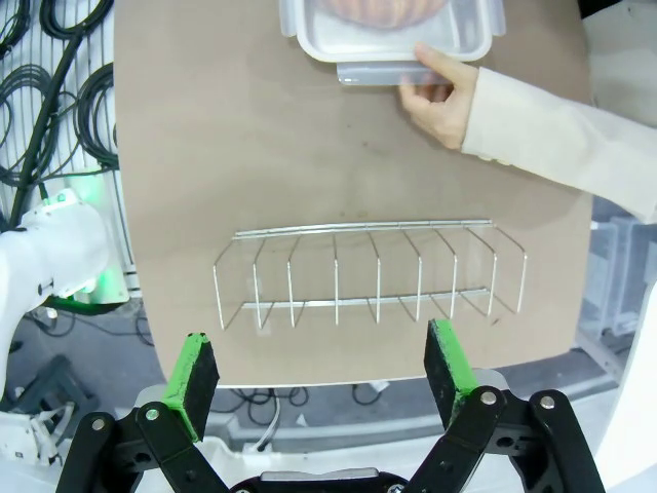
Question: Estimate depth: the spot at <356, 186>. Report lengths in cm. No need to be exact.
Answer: 41 cm

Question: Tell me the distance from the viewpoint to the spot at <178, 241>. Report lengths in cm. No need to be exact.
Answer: 43 cm

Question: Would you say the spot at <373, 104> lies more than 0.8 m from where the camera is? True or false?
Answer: False

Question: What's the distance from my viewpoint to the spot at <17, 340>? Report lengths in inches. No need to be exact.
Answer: 63 in

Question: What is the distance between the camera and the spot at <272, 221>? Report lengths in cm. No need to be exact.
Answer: 42 cm

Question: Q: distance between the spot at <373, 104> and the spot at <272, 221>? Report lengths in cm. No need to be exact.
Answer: 18 cm

